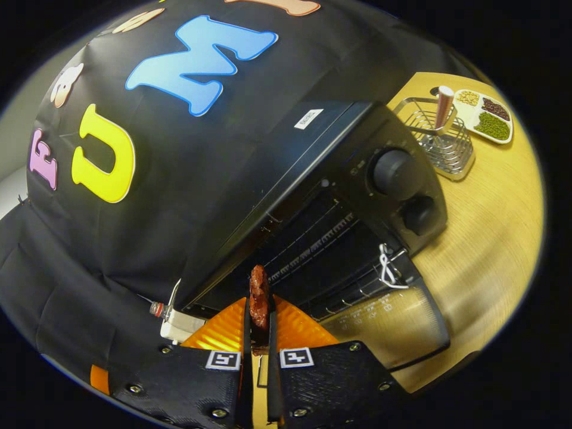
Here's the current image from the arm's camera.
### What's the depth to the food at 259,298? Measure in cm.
Roughly 11.2 cm from the viewpoint.

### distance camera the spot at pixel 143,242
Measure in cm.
Around 52.0 cm.

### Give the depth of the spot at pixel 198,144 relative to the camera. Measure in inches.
I'd say 16.2 in.

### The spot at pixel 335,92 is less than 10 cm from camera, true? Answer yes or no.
No.

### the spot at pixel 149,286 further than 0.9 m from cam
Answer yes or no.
No.

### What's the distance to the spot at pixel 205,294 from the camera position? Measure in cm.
I'd say 19.2 cm.

